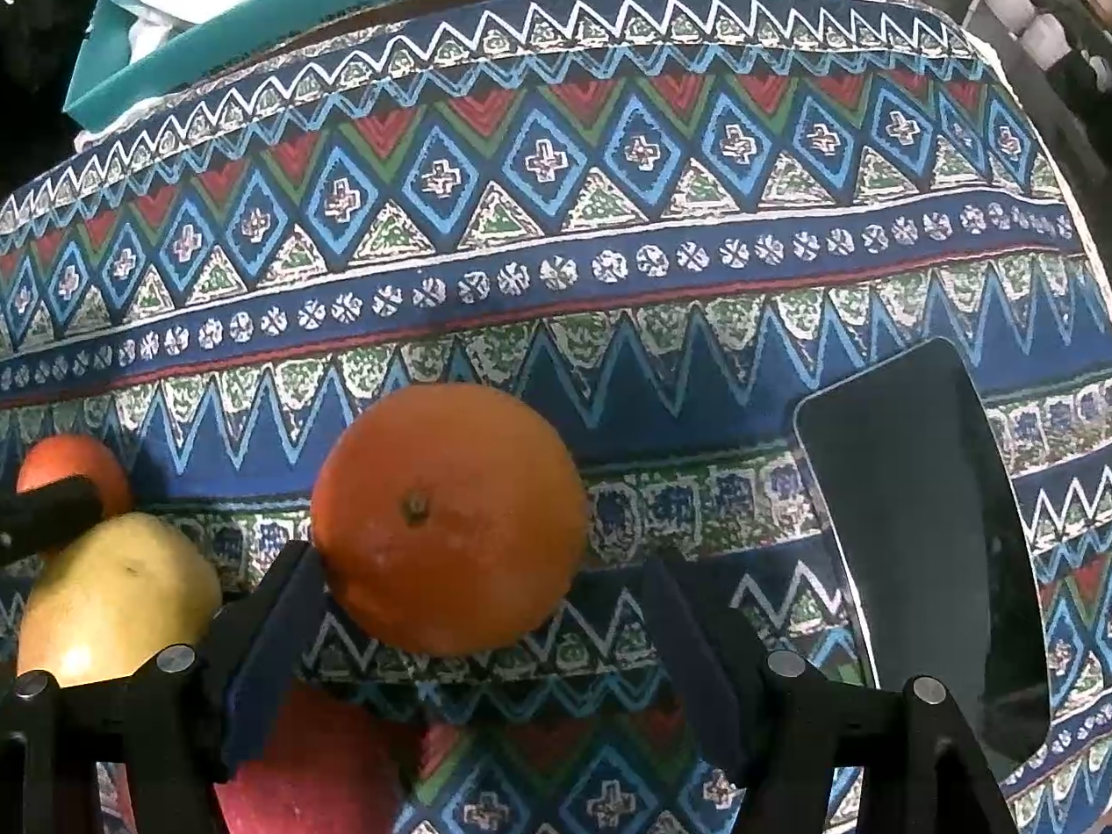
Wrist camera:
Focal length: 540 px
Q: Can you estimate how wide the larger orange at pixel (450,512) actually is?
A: Just about 6.0 centimeters.
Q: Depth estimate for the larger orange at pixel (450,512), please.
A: Its depth is about 10.4 centimeters.
